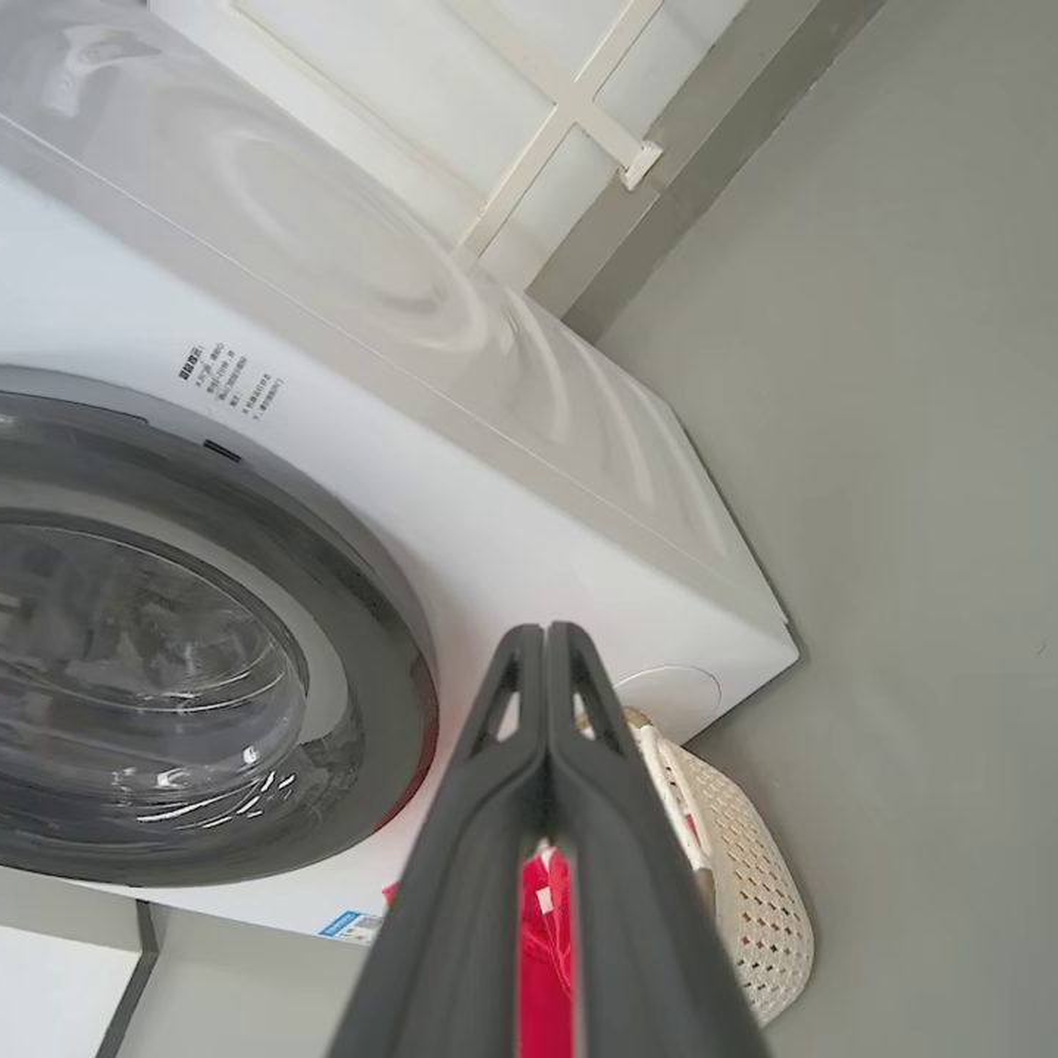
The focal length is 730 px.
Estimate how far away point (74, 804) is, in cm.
62.5
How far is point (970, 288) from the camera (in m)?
0.627
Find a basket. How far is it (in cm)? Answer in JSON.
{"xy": [748, 886], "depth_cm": 46.5}
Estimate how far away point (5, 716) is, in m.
0.568
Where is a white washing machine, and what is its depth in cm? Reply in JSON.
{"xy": [102, 487], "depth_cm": 38.2}
